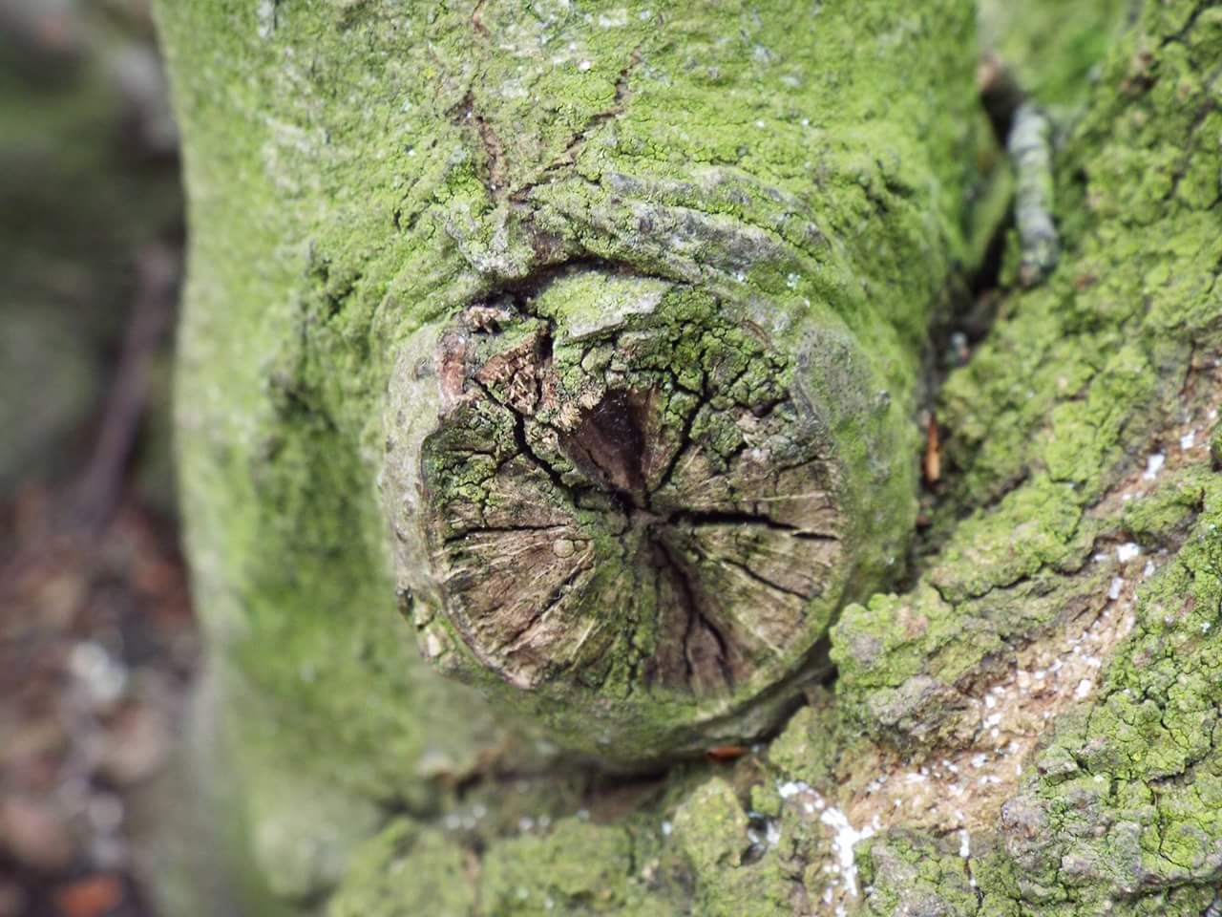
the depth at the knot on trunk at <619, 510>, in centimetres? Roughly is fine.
About 20cm from the camera.

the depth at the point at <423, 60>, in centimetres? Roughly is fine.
About 20cm from the camera.

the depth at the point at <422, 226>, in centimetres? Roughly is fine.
About 20cm from the camera.

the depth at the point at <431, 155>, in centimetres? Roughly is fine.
About 20cm from the camera.

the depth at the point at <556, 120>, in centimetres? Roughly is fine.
About 19cm from the camera.

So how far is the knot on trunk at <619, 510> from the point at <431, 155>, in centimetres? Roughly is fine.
My estimate is 6cm.

